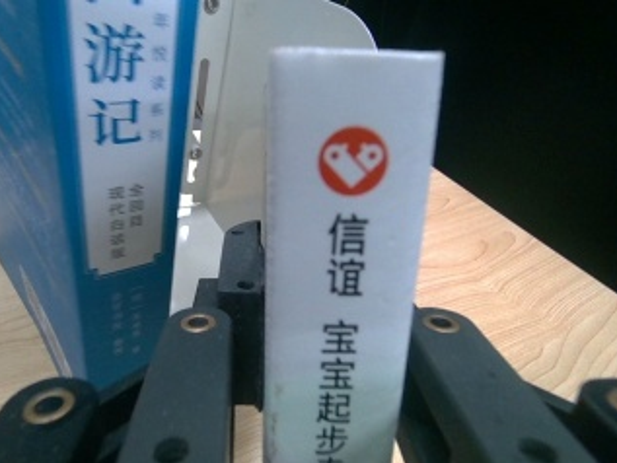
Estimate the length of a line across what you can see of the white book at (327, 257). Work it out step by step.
Physical size: about 1.9 cm
Edge pixels: (268, 256), (418, 260)
Size in the image = sqrt((418 - 268)^2 + (260 - 256)^2) = 150 px
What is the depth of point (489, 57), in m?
0.977
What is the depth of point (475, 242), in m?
0.374
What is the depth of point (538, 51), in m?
0.857
